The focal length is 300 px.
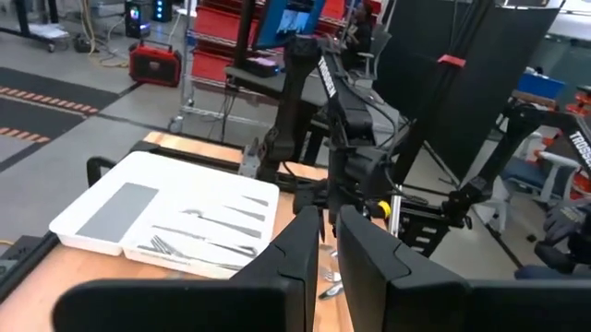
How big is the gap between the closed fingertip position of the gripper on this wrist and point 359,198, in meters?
0.436

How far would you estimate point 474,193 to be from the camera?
33.30 inches

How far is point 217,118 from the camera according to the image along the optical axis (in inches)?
115.87

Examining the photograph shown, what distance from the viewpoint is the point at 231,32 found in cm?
245.5

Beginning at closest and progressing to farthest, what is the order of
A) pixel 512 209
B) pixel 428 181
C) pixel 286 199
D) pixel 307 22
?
pixel 286 199 → pixel 307 22 → pixel 512 209 → pixel 428 181

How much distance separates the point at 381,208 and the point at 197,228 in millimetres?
379

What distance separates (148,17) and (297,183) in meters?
4.965

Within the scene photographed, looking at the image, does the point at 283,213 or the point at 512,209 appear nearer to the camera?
the point at 283,213

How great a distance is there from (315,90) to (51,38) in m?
3.887

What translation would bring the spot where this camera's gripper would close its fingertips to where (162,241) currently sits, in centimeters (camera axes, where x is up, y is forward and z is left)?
(-11.9, 46.2, 27.1)

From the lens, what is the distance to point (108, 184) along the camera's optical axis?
662 mm

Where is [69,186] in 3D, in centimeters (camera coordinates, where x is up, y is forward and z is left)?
(-10.8, 183.6, 141.5)

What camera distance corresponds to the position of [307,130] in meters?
1.290

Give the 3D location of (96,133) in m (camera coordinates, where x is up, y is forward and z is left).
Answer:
(0.294, 2.413, 1.638)

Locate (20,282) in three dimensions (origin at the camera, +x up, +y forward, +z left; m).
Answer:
(-0.180, 0.470, 0.439)

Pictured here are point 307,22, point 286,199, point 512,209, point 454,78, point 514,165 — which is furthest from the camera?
point 512,209

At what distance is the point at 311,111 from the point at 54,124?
2.299 m

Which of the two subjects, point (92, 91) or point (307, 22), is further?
point (92, 91)

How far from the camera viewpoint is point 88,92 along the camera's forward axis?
2.956m

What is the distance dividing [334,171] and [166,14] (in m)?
5.248

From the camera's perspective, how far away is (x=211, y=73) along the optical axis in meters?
2.723

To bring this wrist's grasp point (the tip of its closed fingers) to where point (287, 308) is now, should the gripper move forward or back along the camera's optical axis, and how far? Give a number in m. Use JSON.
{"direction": "back", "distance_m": 0.069}

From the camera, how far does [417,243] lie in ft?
3.098

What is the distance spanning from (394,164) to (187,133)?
7.336 feet

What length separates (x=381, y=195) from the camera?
1.663 ft

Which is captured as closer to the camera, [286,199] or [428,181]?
[286,199]

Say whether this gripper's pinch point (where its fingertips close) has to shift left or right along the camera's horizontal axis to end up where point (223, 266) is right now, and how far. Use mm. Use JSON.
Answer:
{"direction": "left", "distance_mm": 151}
